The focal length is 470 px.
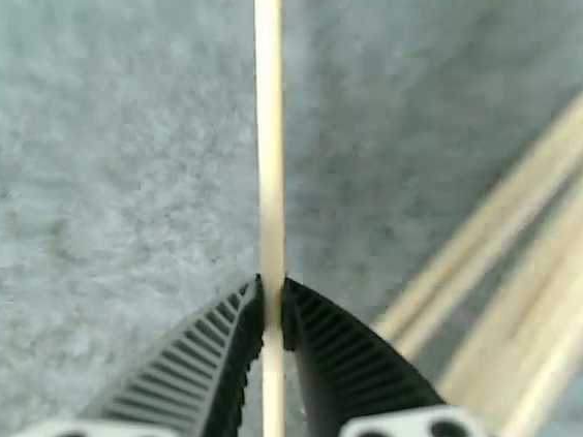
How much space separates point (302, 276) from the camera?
0.158 m

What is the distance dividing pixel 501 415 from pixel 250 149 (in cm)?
13.4

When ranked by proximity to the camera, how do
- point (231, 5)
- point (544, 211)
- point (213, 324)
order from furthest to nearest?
point (544, 211) > point (231, 5) > point (213, 324)

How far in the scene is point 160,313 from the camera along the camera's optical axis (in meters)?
0.159

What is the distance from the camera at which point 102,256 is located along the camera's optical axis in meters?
0.153

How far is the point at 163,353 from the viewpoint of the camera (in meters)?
0.095

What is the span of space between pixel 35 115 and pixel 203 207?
5.6 centimetres

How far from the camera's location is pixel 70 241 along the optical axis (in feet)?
0.497

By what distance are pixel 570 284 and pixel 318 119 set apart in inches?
4.19

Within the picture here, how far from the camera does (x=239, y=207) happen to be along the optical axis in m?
0.152

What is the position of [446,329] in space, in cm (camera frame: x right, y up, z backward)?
(5.5, -3.9, -16.5)

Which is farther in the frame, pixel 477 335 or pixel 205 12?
pixel 477 335

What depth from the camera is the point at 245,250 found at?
0.155 meters

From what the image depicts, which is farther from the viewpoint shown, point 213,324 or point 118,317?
point 118,317

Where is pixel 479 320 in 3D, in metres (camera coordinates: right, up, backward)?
(0.066, -0.036, -0.165)

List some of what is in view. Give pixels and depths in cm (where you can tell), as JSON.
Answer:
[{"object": "grey carpet", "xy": [96, 165], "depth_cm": 14.6}, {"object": "single wooden chopstick", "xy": [269, 114]}]

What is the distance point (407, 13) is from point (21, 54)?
0.115 meters

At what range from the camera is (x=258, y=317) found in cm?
12.2
